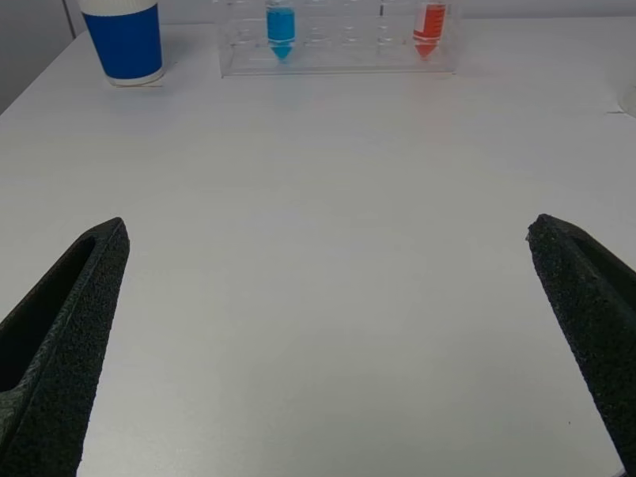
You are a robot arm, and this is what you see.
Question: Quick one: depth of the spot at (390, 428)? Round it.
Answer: Around 9 inches.

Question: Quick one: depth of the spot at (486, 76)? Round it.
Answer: Around 21 inches.

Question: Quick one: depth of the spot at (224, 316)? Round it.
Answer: Around 11 inches.

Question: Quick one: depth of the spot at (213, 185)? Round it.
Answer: Around 15 inches.

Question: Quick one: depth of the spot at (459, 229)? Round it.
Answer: Around 13 inches.

